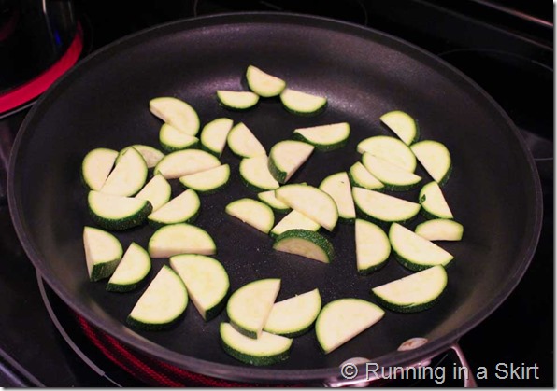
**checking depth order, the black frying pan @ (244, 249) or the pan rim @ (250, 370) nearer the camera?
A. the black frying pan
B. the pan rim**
B. the pan rim

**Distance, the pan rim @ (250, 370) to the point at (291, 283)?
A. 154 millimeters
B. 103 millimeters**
B. 103 millimeters

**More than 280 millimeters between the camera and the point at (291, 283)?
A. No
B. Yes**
B. Yes

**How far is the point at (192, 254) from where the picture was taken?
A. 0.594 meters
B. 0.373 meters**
A. 0.594 meters

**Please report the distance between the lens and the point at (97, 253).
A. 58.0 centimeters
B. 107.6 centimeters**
A. 58.0 centimeters

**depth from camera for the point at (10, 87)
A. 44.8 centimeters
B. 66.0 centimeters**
B. 66.0 centimeters

